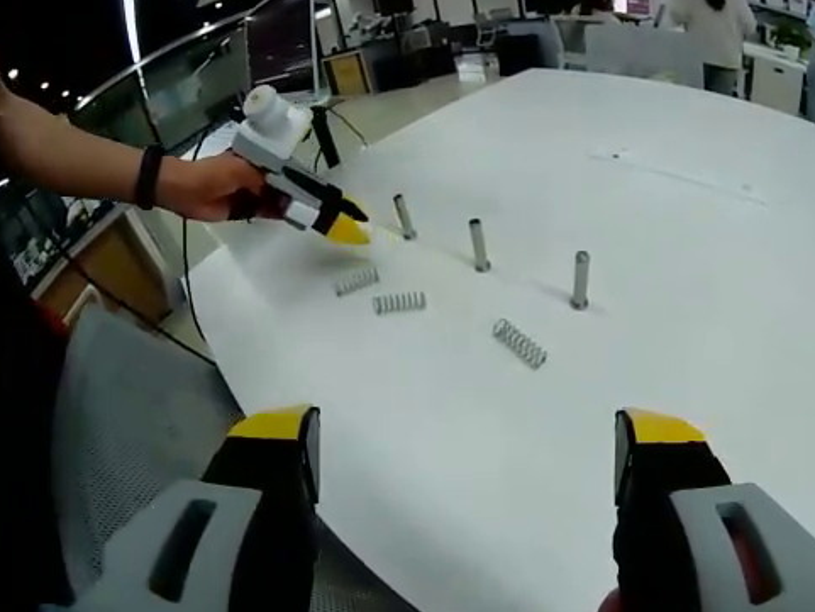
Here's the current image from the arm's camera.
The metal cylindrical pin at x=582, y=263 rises 5.6 centimeters from the table.
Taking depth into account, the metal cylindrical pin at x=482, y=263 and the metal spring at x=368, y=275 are 12.7 centimeters apart.
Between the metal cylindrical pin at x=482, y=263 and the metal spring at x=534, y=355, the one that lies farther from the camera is the metal cylindrical pin.
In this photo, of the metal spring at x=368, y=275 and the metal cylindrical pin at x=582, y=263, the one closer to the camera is the metal cylindrical pin.
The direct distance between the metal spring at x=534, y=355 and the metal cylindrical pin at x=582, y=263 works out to 8.2 centimeters.
